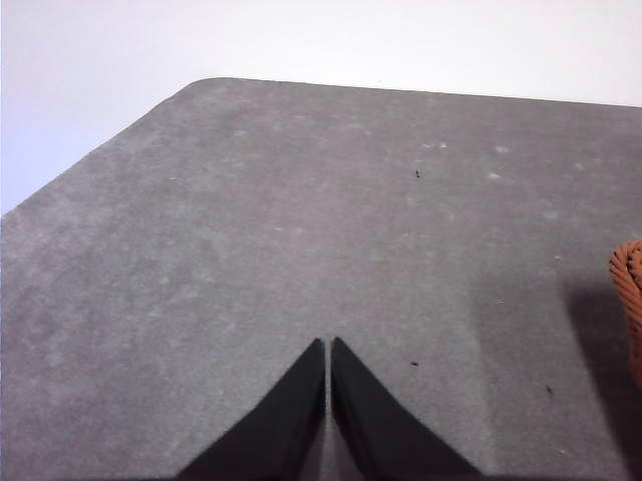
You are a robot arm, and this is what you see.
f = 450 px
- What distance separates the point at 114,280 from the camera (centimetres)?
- Approx. 32.4 centimetres
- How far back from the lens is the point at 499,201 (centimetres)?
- Approx. 43.2 centimetres
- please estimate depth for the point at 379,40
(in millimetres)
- Approx. 674 millimetres
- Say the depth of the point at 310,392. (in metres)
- Approx. 0.094 metres
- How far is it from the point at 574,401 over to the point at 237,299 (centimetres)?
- Approx. 21.3 centimetres
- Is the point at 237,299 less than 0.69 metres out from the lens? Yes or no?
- Yes
